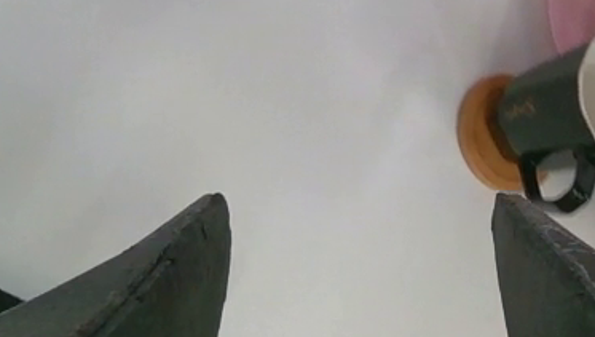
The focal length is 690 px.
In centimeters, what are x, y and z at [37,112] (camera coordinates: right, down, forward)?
(-14.2, -3.1, 39.4)

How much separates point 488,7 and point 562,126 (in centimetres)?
14.5

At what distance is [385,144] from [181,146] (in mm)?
137

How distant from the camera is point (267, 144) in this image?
437 millimetres

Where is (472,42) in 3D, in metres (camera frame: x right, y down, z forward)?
(0.132, -0.094, 0.498)

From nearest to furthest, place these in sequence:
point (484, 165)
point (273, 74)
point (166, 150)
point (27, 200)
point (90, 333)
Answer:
point (90, 333) → point (27, 200) → point (166, 150) → point (273, 74) → point (484, 165)

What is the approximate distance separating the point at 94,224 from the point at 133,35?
0.112 meters

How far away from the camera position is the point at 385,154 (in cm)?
46.4

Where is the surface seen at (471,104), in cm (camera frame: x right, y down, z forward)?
(12.7, -4.7, 48.8)

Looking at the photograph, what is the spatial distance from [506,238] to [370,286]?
1.066 feet

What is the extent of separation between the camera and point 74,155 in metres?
0.399

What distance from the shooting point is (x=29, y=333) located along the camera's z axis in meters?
0.082

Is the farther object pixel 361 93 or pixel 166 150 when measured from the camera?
pixel 361 93

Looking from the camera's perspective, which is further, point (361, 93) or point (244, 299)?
point (361, 93)

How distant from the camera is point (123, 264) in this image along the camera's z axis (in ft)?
0.353

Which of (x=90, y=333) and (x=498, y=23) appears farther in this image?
(x=498, y=23)

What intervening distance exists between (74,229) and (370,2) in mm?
242

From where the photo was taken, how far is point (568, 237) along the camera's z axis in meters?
0.112

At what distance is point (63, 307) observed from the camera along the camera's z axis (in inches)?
3.58

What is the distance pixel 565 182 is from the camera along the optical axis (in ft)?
1.667

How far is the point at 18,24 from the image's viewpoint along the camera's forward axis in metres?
0.395

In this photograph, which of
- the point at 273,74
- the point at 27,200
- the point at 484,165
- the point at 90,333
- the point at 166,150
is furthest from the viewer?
the point at 484,165

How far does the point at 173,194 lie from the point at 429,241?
17.7cm
